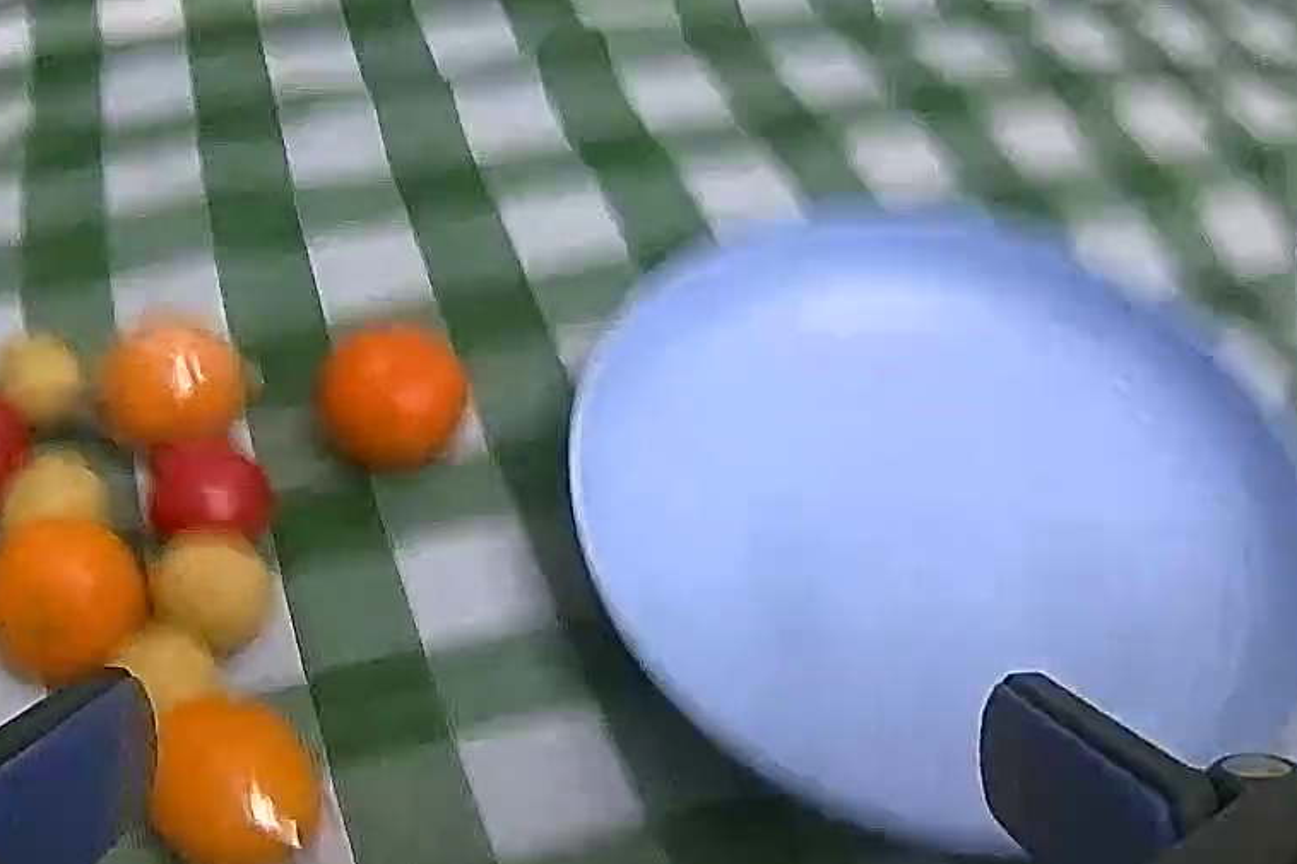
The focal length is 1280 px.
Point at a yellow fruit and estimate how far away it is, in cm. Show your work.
Location: (206, 580)
Edges: (158, 554), (266, 618)
Apparent size = sqrt((266 - 158)**2 + (618 - 554)**2) = 126 px
Real size ~ 2.9 cm
Distance = focal length * real size / apparent size = 1280 * 2.9 / 126 = 29.5 cm
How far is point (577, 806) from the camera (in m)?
0.26
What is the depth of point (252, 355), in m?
0.35
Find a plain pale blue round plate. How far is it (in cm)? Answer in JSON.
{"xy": [882, 464], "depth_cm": 32.9}
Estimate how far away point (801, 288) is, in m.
0.36
